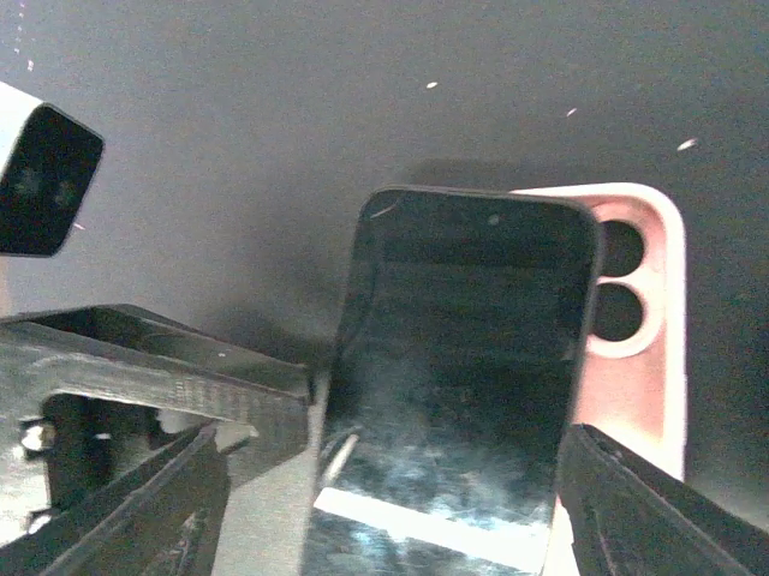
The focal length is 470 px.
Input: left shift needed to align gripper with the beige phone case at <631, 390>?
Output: Nope
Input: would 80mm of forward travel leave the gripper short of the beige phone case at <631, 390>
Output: Nope
